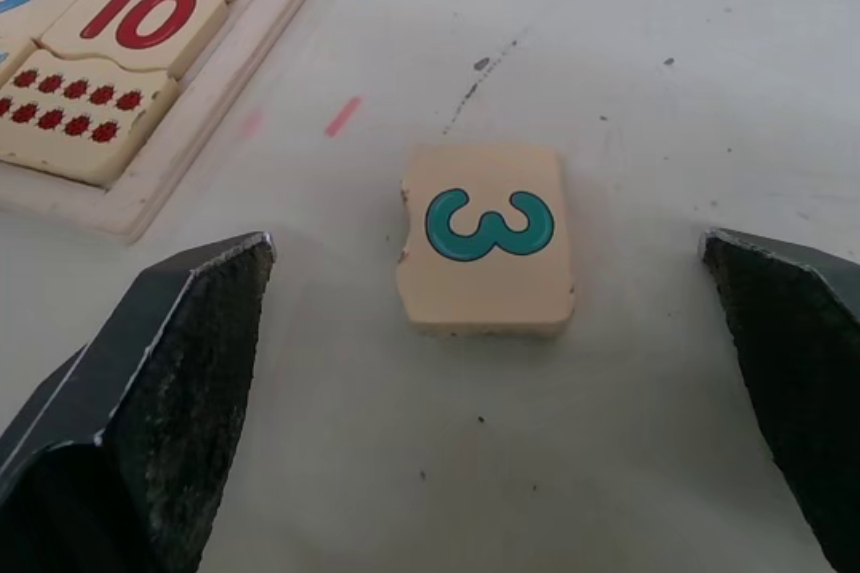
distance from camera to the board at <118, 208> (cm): 11.5
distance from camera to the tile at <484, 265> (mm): 98
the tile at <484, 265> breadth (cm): 2.6
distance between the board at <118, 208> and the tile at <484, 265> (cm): 6.9
